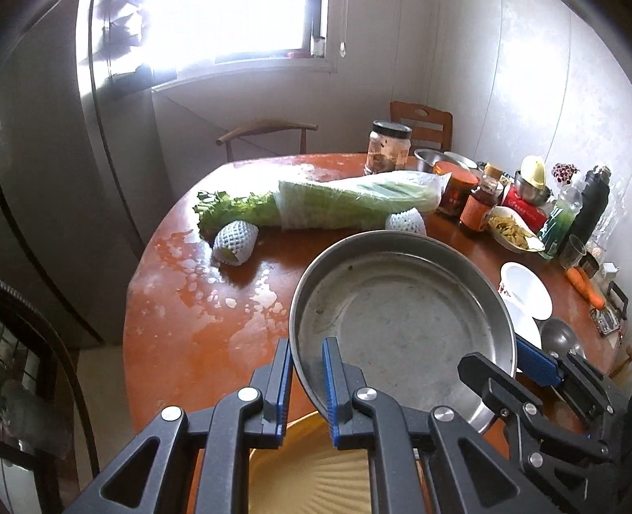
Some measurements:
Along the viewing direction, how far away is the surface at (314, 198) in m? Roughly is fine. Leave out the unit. 0.35
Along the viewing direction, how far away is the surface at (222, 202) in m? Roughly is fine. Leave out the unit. 0.35
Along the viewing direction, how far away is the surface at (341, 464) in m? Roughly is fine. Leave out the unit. 0.15
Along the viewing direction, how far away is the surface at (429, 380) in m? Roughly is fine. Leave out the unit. 0.12
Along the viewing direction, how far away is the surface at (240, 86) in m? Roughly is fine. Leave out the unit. 0.98
